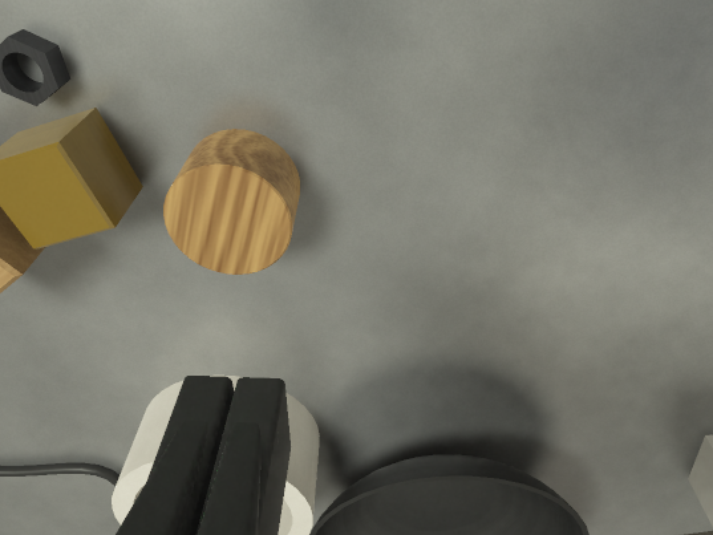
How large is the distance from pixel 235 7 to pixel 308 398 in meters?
0.186

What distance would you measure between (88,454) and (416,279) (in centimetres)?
21.9

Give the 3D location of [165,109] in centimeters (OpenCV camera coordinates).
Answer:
(-6.8, -5.6, 20.5)

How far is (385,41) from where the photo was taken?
191 mm

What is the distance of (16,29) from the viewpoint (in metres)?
0.191

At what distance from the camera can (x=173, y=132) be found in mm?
210

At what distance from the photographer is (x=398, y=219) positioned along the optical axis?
0.230m

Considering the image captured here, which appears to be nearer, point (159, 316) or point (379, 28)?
point (379, 28)

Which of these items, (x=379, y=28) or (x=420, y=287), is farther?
(x=420, y=287)

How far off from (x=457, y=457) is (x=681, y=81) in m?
0.195

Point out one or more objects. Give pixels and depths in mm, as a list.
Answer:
- block (61,179): 186 mm
- cylinder (234,202): 191 mm
- nut (17,77): 195 mm

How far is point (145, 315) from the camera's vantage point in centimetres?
26.1

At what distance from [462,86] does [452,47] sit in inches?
0.55

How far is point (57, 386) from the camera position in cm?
29.0

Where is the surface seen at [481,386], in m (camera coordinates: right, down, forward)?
(0.064, 0.061, 0.285)

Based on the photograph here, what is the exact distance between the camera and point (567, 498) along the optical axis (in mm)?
341

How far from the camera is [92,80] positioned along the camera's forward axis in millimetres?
200
